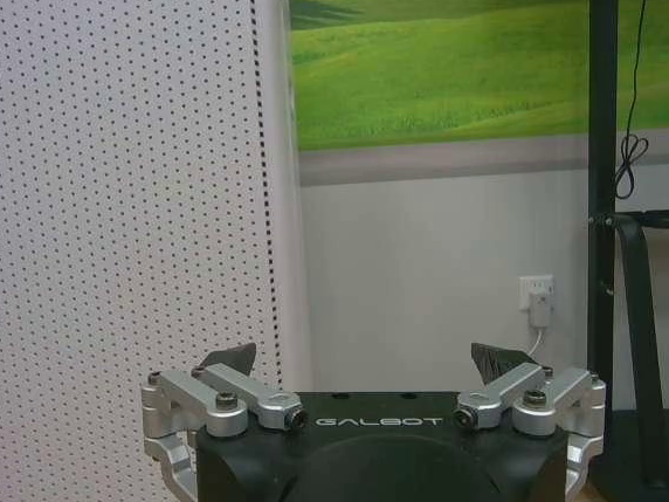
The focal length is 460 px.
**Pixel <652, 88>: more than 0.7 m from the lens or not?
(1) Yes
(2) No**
1

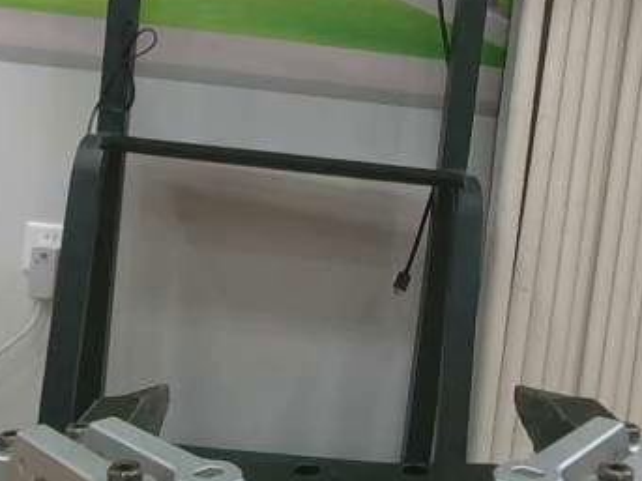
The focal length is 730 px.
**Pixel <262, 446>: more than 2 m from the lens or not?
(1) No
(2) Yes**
1

